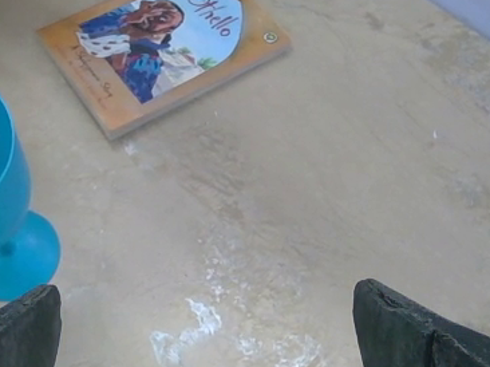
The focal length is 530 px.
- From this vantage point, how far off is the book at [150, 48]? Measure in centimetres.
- 47.4 cm
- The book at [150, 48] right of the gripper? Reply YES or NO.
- NO
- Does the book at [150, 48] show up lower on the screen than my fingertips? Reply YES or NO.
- NO
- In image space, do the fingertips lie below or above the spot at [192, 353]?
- above
